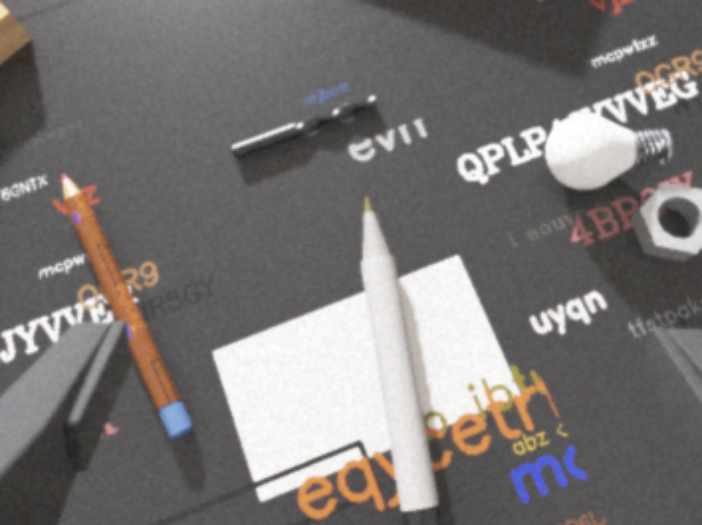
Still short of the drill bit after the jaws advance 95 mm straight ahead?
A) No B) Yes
B)
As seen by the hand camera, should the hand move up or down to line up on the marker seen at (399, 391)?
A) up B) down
B)
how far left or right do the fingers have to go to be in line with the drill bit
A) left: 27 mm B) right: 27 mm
A)
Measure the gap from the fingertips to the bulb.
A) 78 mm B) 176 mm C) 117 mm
B)
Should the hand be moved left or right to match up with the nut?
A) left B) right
B)
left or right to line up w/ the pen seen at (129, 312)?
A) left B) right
A)
